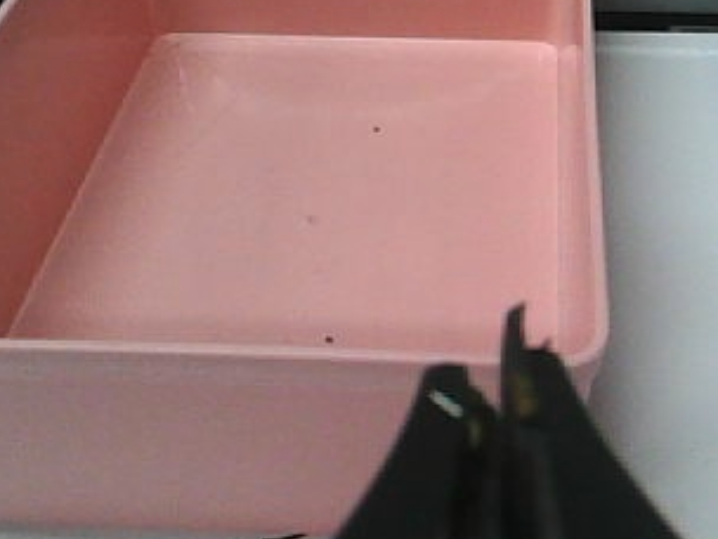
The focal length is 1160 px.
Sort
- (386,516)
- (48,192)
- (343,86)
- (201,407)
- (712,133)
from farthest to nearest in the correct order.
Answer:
(343,86)
(712,133)
(48,192)
(201,407)
(386,516)

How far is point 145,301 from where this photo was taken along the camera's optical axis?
492 mm

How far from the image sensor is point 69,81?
53.1 centimetres

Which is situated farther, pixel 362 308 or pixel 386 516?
pixel 362 308

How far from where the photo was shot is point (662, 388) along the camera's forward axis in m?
0.445

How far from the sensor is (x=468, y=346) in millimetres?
463

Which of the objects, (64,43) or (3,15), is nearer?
(3,15)

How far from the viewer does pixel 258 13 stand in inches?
24.38

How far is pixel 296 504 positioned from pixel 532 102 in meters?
0.259

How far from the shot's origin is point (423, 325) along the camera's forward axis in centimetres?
47.2

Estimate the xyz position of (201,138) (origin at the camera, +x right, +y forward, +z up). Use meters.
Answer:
(-0.075, 0.567, 0.063)

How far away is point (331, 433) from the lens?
0.363m

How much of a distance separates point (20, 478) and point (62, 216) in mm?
160

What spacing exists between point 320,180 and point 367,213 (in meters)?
0.032

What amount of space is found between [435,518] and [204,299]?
410 millimetres

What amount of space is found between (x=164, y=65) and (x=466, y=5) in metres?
0.161

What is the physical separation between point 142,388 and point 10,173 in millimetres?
165

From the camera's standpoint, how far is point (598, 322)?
332 mm

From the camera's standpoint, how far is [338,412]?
0.355 metres

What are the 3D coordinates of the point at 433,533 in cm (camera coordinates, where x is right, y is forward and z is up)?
(0.5, 8.4, -1.8)

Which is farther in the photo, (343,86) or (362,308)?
(343,86)

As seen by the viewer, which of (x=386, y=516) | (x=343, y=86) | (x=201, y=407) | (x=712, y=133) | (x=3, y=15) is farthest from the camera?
(x=343, y=86)

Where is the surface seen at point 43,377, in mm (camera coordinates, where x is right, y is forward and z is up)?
(-90, 355, -30)
